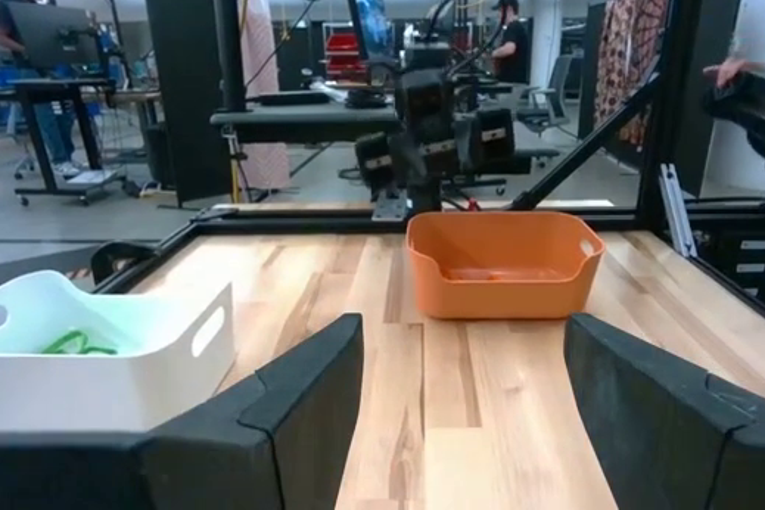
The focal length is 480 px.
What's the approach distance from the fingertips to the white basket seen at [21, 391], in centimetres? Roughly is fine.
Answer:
17 centimetres
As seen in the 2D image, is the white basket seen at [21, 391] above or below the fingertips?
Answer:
below
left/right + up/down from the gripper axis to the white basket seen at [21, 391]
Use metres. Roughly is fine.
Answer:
left 0.28 metres, down 0.14 metres
